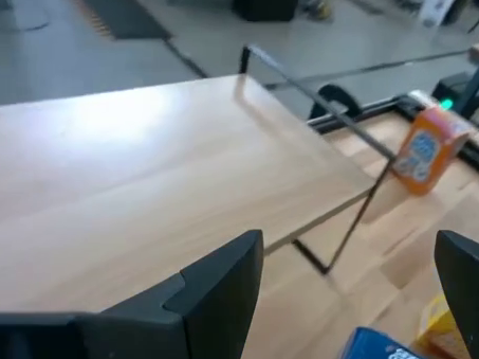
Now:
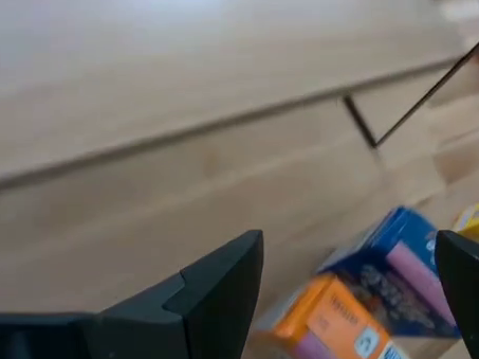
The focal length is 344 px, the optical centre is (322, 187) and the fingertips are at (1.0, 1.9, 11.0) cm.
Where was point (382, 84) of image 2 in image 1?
[319, 222]
